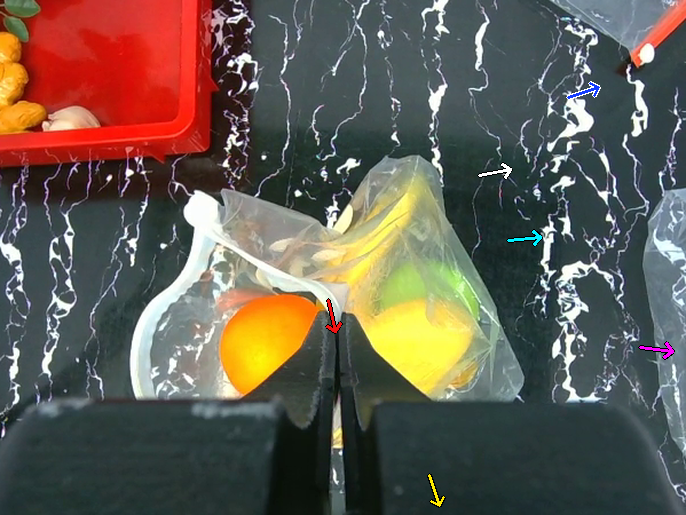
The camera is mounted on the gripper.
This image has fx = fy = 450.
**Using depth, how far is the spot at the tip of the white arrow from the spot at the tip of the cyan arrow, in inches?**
2.6 inches.

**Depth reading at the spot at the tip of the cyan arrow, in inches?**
15.3 inches.

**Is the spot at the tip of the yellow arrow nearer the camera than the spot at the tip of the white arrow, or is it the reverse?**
The spot at the tip of the yellow arrow.

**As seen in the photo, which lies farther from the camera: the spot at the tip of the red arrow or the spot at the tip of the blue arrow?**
The spot at the tip of the blue arrow.

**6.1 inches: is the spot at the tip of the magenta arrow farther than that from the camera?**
Yes.

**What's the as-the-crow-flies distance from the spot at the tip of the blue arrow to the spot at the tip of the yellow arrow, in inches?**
18.3 inches.

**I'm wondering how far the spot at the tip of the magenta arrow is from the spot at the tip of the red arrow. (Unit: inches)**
14.2 inches.

